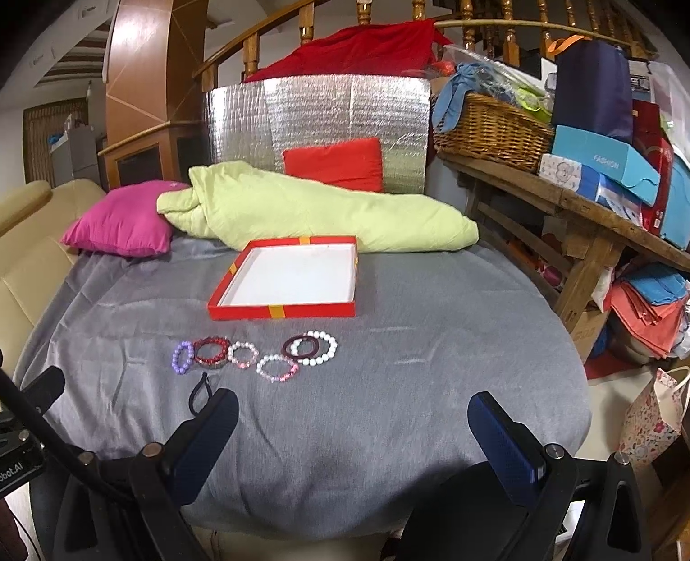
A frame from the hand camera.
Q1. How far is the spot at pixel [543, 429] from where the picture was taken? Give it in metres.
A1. 0.261 meters

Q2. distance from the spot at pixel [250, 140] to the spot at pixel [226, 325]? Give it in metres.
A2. 0.987 meters

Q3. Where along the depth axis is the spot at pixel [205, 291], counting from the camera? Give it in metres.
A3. 0.536 meters

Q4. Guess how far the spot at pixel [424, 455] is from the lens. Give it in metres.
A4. 0.256 meters

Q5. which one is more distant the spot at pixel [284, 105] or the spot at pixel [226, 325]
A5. the spot at pixel [284, 105]

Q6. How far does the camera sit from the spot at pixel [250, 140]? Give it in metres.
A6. 1.091 meters

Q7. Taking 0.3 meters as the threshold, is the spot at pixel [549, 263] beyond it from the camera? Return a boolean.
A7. true

